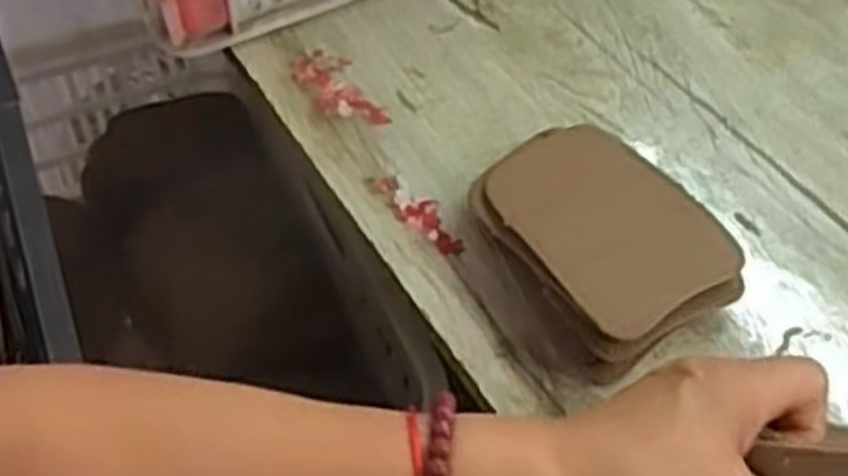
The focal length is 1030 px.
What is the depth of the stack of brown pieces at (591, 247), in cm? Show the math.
Opposite edges: (532, 137), (683, 327)
Real size: about 12.0 cm
Size in the image = sqrt((683 - 532)^2 + (327 - 137)^2) = 243 px
Distance = focal length * real size / size in the image = 1030 * 12.0 / 243 = 50.9 cm
